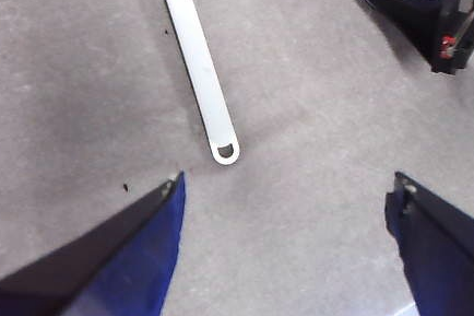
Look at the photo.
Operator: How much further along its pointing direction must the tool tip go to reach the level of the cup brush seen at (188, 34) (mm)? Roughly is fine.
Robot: 252mm
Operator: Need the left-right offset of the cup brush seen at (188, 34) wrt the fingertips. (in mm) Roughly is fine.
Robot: Left 75mm
